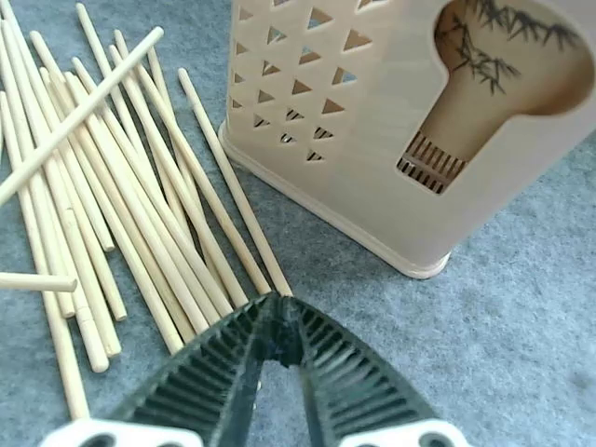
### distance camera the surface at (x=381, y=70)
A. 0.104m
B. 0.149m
B

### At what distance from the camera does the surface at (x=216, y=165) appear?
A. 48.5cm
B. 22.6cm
B

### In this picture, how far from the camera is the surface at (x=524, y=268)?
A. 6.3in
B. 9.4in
B

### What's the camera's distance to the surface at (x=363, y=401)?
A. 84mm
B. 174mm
A

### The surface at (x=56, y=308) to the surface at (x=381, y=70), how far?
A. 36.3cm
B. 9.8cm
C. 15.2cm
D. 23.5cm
C

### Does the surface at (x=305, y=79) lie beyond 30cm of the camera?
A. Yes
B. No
B

